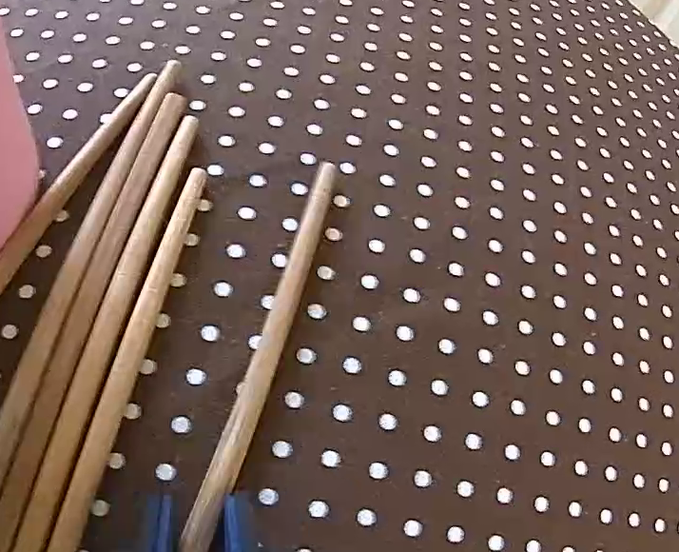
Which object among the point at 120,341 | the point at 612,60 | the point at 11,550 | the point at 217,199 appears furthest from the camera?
the point at 612,60

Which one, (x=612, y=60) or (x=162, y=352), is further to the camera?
(x=612, y=60)

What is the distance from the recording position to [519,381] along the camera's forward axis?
0.149 m

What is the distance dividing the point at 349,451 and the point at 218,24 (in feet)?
0.456

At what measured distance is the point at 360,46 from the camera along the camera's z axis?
0.190m

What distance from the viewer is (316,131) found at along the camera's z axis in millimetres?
169

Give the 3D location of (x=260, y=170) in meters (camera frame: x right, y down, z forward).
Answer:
(-0.020, -0.028, 0.157)

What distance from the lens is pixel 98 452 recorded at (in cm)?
11.3

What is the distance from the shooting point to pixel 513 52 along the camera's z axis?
0.212 meters

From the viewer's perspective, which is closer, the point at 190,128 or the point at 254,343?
the point at 254,343

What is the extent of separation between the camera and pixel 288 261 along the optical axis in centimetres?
14.5

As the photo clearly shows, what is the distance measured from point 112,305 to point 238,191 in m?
0.046

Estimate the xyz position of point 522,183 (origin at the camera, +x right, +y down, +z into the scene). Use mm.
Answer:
(59, -30, 180)

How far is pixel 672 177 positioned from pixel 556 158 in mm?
64

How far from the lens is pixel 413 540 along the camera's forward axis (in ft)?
0.407

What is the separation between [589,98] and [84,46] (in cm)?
18.4

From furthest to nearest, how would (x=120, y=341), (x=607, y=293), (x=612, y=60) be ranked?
(x=612, y=60) → (x=607, y=293) → (x=120, y=341)

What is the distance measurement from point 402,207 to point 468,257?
0.074ft

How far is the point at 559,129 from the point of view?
7.83 inches

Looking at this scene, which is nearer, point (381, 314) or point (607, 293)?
point (381, 314)

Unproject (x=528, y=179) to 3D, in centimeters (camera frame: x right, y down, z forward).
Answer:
(6.1, -3.2, 18.2)

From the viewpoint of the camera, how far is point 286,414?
0.129m

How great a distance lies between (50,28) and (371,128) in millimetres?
108
